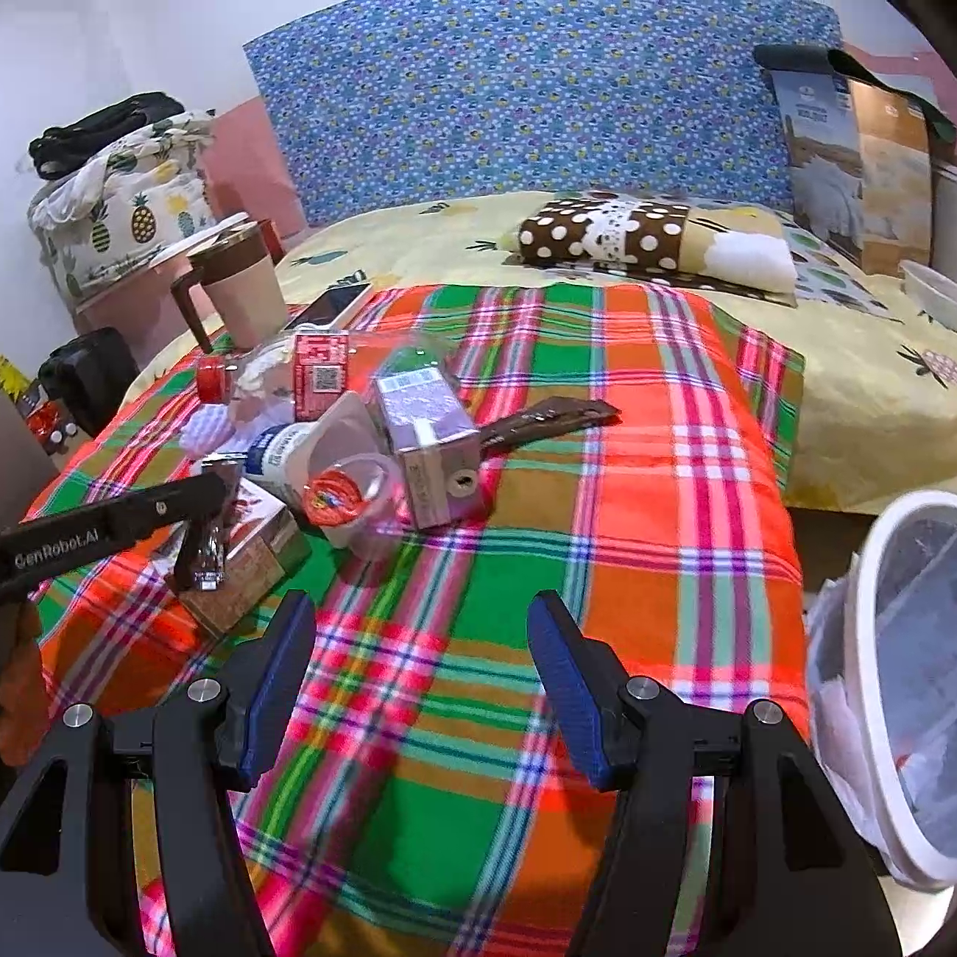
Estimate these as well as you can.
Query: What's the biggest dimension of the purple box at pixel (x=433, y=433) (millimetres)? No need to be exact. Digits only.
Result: 80
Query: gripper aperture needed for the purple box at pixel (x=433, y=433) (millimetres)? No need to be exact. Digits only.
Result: 36
